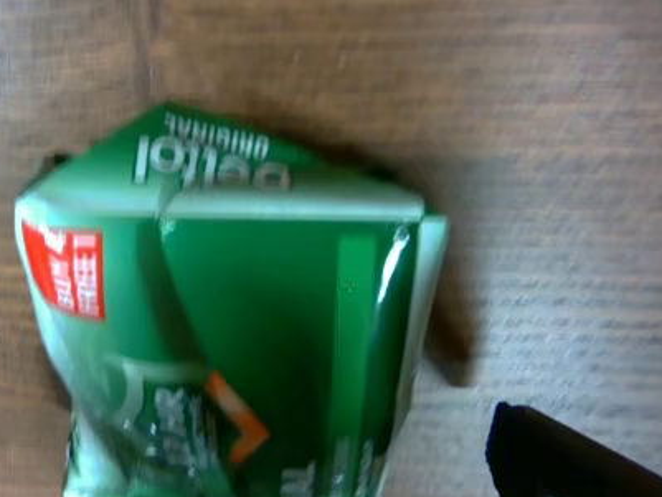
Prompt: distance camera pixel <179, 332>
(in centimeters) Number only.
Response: 6.6

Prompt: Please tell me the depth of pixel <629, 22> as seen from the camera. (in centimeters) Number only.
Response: 8.3

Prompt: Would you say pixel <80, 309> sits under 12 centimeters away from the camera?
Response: yep

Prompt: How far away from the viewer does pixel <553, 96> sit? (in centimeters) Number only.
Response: 8.7

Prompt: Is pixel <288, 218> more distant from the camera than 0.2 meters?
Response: nope

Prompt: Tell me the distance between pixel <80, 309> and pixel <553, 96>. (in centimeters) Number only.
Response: 7.6

